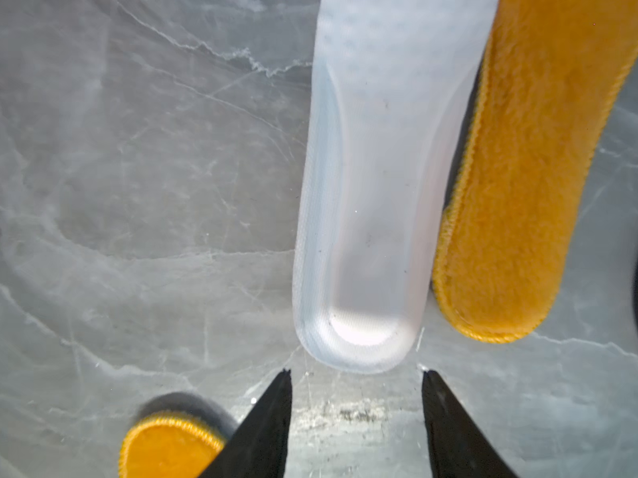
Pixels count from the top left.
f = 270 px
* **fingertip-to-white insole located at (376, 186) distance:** 8 cm.
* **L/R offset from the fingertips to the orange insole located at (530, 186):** 7 cm to the right.
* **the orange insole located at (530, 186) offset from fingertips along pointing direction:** 5 cm.
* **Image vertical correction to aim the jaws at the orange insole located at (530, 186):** Up.
